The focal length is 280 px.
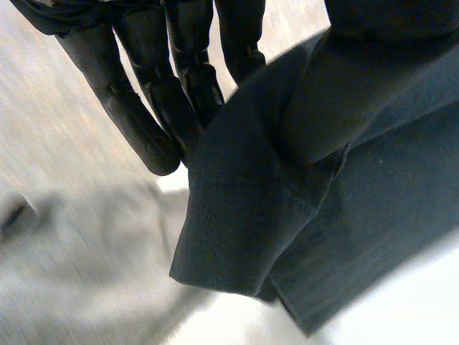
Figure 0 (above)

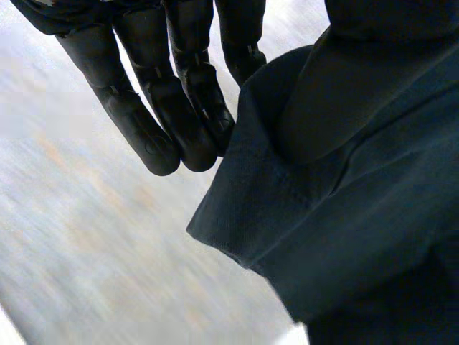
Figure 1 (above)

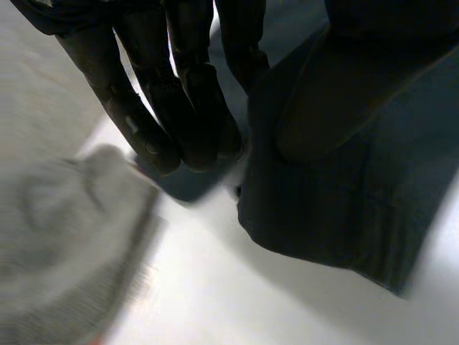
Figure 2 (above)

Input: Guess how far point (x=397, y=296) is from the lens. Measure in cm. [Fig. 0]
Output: 22.1cm.
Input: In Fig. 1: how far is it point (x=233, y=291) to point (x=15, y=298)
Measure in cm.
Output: 41.3cm.
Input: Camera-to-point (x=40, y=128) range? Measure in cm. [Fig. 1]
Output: 57.3cm.
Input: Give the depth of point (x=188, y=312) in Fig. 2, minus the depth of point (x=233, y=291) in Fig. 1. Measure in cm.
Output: -32.6cm.
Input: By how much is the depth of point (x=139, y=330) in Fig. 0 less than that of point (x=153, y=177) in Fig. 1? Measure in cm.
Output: 30.3cm.
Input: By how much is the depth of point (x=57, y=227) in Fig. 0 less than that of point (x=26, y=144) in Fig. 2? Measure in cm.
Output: 26.5cm.
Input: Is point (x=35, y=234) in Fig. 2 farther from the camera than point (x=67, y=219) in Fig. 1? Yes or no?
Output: No.
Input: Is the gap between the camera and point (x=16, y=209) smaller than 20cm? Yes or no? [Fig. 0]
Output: No.
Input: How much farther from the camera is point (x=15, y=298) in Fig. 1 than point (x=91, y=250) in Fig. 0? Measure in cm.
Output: 20.9cm.
